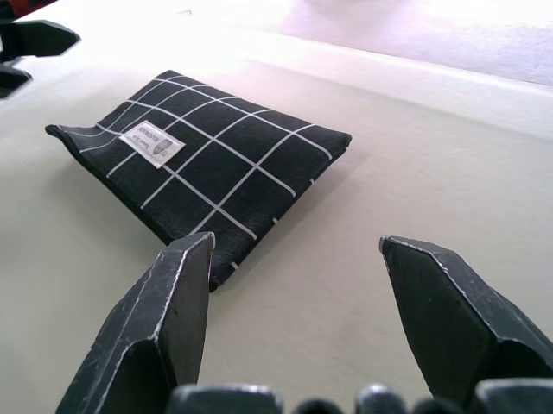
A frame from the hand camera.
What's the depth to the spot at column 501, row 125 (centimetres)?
20.7 cm
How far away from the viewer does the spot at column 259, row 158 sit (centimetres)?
20.2 cm
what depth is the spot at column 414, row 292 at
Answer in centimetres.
8.2 cm
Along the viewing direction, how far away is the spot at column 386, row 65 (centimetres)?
26.8 cm
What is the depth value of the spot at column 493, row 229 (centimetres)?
16.4 cm
